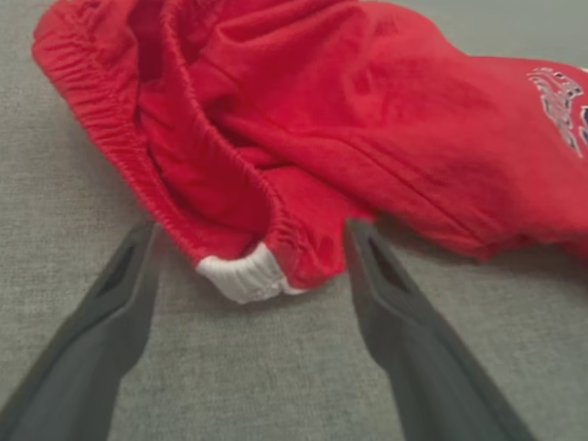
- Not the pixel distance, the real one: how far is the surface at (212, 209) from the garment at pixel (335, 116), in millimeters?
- Looks like 56 millimeters.
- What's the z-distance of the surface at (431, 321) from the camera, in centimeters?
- 7.8 centimeters from the camera.
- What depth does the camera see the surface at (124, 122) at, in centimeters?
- The camera is 13.7 centimeters from the surface at (124, 122).
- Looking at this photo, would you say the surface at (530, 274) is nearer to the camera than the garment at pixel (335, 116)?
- no
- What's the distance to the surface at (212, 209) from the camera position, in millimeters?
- Roughly 144 millimeters from the viewpoint.
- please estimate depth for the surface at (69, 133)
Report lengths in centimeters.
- Estimated at 17.2 centimeters.
